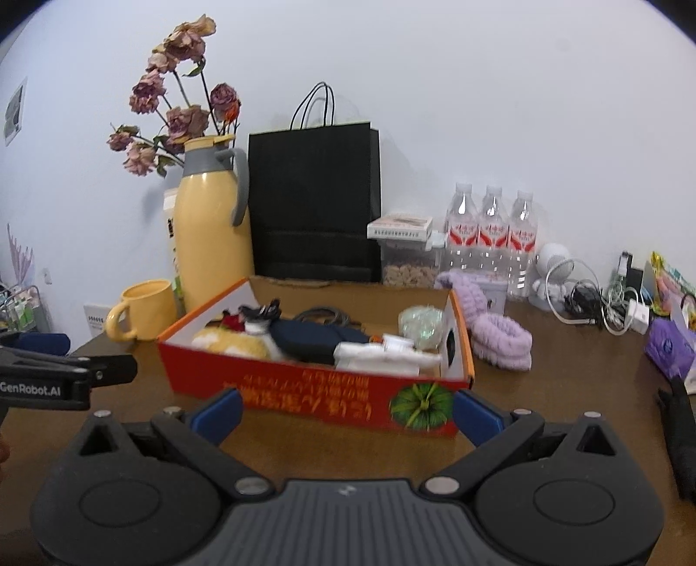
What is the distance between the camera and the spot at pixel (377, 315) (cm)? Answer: approx. 48.8 centimeters
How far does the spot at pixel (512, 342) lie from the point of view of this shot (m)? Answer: approx. 0.363 meters
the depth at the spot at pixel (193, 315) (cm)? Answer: approx. 37.8 centimeters
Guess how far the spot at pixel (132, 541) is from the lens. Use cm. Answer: approx. 3.3 centimeters
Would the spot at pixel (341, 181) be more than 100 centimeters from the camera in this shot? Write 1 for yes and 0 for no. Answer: 0
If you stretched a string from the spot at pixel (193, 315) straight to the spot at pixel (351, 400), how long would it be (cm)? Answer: approx. 23.3 centimeters
